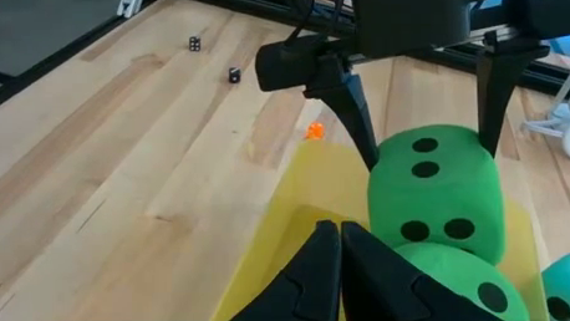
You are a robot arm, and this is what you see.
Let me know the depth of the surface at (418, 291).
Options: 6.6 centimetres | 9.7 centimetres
6.6 centimetres
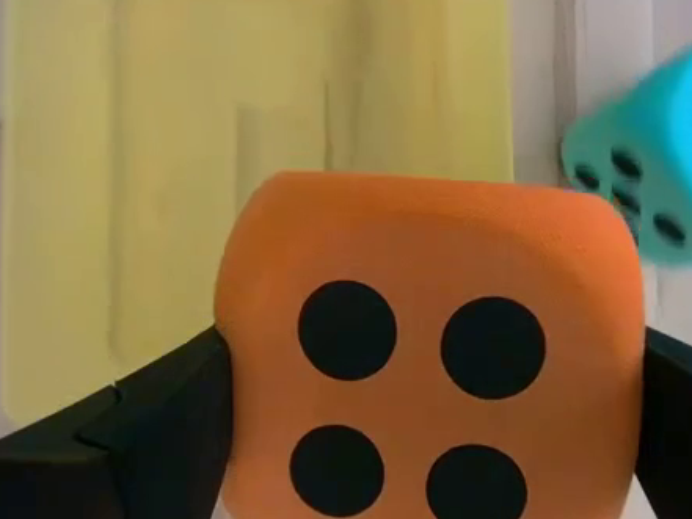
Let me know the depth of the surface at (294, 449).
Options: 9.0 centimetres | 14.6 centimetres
9.0 centimetres
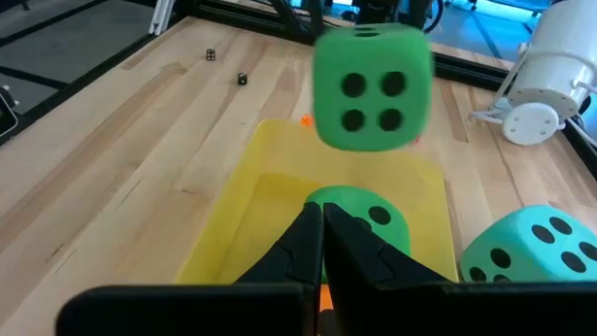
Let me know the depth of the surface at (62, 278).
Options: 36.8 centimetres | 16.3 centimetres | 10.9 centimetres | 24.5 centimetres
24.5 centimetres
